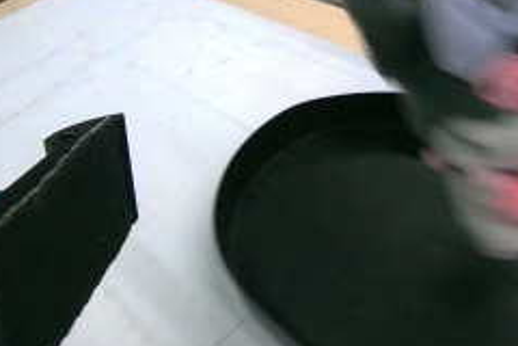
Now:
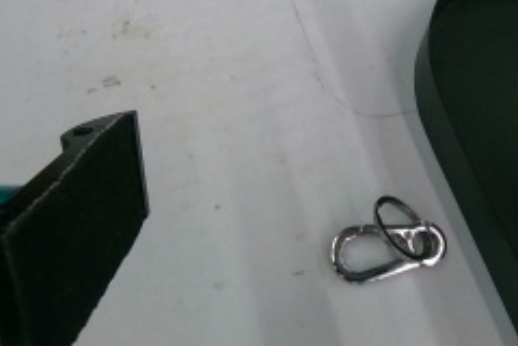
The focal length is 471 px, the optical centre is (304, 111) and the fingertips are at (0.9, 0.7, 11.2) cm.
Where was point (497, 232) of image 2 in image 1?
out of view
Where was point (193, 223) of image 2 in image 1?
out of view
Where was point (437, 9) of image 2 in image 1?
[222, 206]
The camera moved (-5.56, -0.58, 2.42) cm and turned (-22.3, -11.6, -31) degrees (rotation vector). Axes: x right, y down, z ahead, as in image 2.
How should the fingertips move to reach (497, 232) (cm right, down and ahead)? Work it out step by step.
Same point in image 1: out of view, so can't triangulate
Estimated depth ≈ 17.6 cm
Right of the camera = (x - centre x) * depth / focal length = (497 - 304) * 17.6 / 471 = 7.2 cm
Down from the camera = (y - centre y) * depth / focal length = (232 - 111) * 17.6 / 471 = 4.5 cm
From the fingertips = (right, down, depth) - fingertips = (7.2, 4.5, 17.6) - (0.9, 0.7, 11.2) = (6.3, 3.8, 6.4) cm
Would closing now pinch that exact spot? no
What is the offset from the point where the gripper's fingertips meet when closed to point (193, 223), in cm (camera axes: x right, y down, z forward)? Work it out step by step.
Same point in image 1: out of view, so can't triangulate
Estimated depth ≈ 20.0 cm
Right of the camera = (x - centre x) * depth / focal length = (193 - 304) * 20.0 / 471 = -4.7 cm
Down from the camera = (y - centre y) * depth / focal length = (223 - 111) * 20.0 / 471 = 4.8 cm
From the fingertips = (right, down, depth) - fingertips = (-4.7, 4.8, 20.0) - (0.9, 0.7, 11.2) = (-5.6, 4.1, 8.8) cm
Would closing now pinch that exact spot? no
